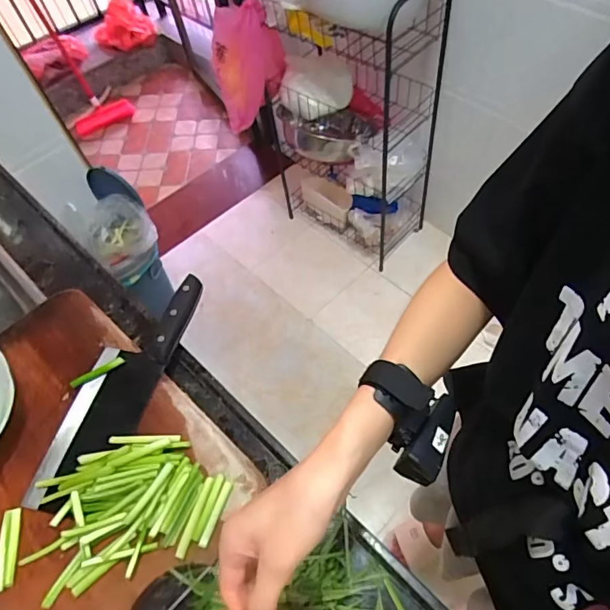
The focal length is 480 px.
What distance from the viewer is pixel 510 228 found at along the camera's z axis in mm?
326

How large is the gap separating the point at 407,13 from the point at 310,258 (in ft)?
2.837

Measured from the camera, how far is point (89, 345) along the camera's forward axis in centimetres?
60.9

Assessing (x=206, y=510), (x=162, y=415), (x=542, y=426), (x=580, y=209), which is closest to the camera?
(x=580, y=209)

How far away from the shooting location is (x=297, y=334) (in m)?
1.515

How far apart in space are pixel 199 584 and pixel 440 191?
144.5 centimetres

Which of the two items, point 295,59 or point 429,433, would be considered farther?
point 295,59

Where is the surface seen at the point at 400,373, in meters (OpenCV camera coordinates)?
(0.072, 0.050, 0.343)

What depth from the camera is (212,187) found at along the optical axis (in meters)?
2.141

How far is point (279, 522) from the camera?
30.8 cm

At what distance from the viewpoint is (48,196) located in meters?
1.381

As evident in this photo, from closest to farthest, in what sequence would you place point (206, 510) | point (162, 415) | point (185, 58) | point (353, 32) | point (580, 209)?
point (580, 209) → point (206, 510) → point (162, 415) → point (353, 32) → point (185, 58)

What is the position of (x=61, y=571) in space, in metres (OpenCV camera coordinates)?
(-0.223, 0.249, 0.469)

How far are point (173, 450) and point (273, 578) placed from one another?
241 millimetres

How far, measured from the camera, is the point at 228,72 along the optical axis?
1.379 metres

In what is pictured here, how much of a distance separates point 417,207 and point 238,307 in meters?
0.711

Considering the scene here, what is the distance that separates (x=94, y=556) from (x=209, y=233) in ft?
4.584

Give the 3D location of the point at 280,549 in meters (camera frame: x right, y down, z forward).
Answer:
(-0.014, 0.155, 0.302)

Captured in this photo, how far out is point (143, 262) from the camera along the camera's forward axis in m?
1.385

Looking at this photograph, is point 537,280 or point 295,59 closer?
point 537,280

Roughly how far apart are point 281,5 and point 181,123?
1.210 meters

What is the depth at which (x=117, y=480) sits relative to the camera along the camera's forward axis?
1.607 ft

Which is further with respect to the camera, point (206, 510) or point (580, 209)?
point (206, 510)
